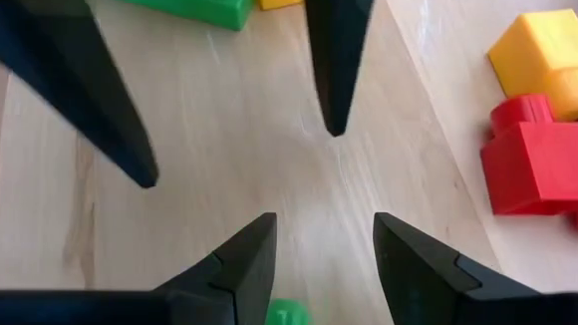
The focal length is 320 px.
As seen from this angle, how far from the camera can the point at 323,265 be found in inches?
5.90

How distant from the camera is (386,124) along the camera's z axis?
0.181 metres

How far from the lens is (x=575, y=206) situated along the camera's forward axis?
14.3cm

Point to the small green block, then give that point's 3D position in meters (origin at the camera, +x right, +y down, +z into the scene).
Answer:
(287, 324), at (-0.001, 0.064, 0.126)

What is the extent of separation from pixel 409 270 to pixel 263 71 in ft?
0.486

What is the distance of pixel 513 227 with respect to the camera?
15.9cm

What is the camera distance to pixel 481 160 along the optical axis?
0.171 m

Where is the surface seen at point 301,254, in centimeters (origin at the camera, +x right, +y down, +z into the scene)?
(0.6, 4.4, 15.2)

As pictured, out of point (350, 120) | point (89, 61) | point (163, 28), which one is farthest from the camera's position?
point (163, 28)

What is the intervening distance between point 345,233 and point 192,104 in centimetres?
10.9

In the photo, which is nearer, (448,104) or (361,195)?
(361,195)

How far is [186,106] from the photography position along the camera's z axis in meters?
0.183

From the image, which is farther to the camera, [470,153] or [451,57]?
[451,57]

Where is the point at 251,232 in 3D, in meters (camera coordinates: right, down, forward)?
(-0.010, 0.019, 0.086)

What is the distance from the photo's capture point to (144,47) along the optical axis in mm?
198

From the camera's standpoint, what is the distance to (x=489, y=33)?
0.686ft

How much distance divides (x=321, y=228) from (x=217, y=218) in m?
0.051

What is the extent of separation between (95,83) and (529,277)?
0.193 metres
